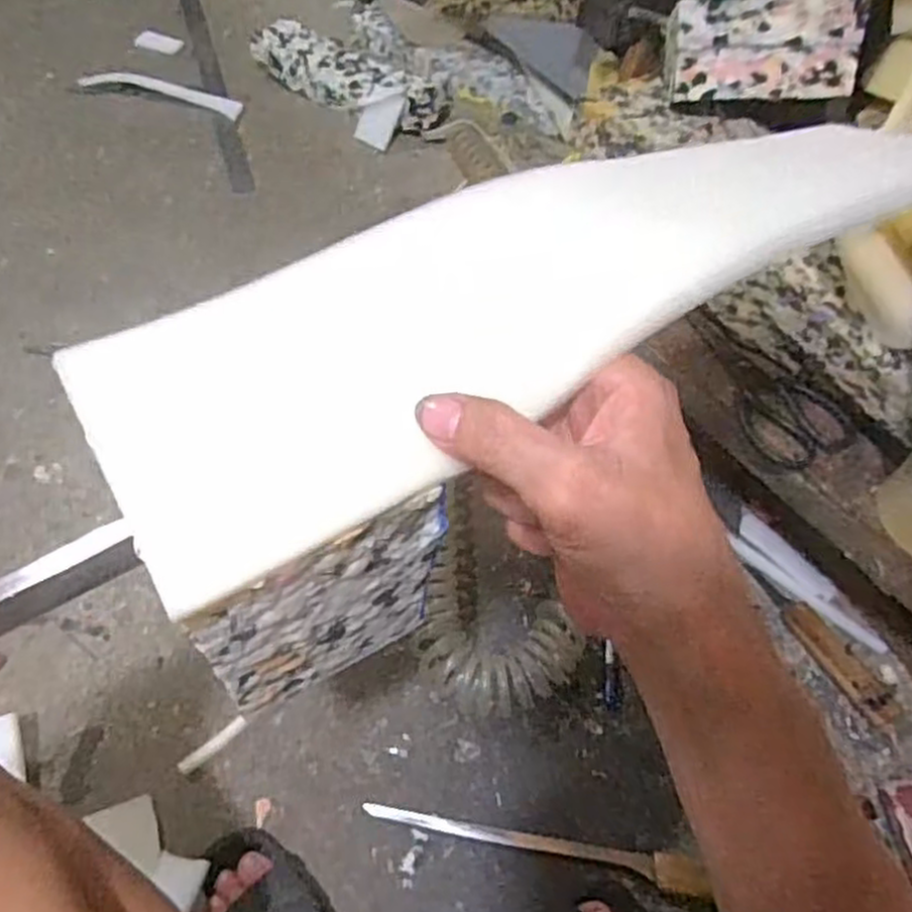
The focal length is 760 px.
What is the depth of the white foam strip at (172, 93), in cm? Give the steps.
Endpoints: (82, 77), (241, 112)
Physical size ≈ 27.9 cm
Size in pixels = √((241 − 82)² + (112 − 77)²) = 163 px
Distance from the camera = focal length × physical size / size in pixels = 760 × 27.9 / 163 = 130.1 cm
